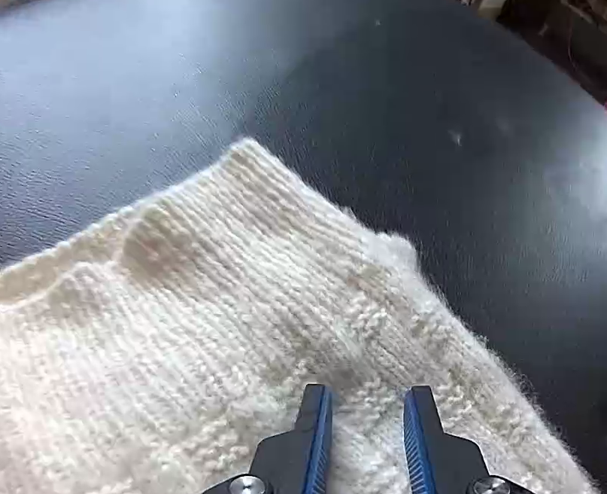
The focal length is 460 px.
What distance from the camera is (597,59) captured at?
190.2 cm

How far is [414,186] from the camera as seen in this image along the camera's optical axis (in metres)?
0.25

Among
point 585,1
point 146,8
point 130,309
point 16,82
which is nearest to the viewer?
point 130,309

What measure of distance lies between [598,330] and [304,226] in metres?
0.18

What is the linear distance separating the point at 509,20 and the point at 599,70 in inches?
21.71

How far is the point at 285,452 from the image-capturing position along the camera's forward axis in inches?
3.67

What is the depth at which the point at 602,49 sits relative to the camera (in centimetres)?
186.6

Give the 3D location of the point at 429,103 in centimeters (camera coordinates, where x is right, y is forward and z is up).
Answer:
(8.6, 30.6, 10.2)

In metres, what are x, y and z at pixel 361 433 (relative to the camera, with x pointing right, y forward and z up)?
(0.017, 0.133, -0.057)

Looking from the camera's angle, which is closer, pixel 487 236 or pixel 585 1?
pixel 487 236

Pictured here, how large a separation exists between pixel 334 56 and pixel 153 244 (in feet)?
0.70

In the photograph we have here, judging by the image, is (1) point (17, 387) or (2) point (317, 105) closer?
(1) point (17, 387)

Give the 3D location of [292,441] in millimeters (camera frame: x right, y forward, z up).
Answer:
(-3, 97, -43)

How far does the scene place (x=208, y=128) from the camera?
23.7 centimetres

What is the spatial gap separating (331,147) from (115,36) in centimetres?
17.2

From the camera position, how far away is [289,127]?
0.25 m

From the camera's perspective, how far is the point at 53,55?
0.25 meters

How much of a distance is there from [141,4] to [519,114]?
312 millimetres

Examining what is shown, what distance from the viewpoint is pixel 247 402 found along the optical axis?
0.13 metres

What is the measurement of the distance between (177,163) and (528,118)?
0.911 ft

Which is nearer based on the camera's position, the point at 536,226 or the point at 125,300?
the point at 125,300

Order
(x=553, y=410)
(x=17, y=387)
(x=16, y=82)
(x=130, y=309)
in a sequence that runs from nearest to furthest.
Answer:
(x=17, y=387) → (x=130, y=309) → (x=553, y=410) → (x=16, y=82)

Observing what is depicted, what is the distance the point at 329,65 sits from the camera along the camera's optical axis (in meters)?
0.30
